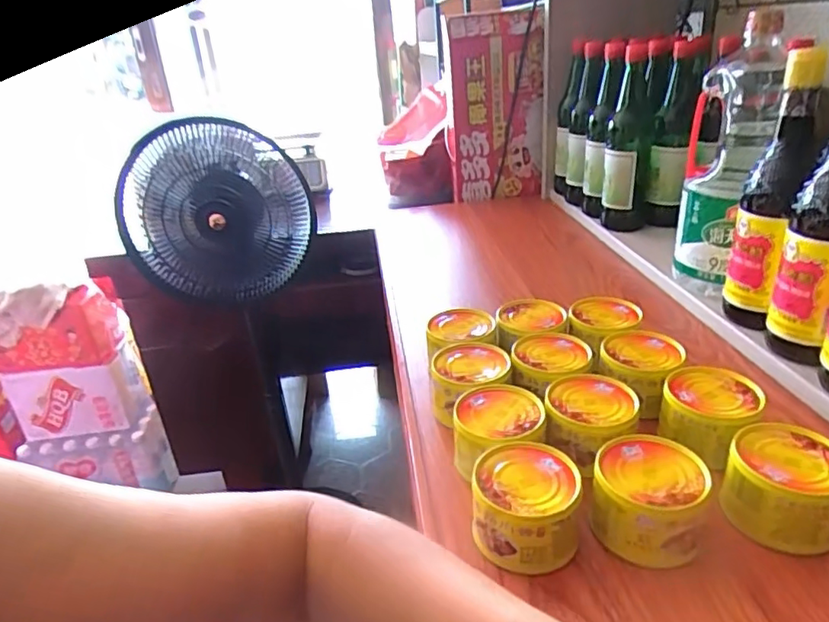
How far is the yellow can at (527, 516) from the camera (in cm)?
38.3
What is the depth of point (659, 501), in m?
0.363
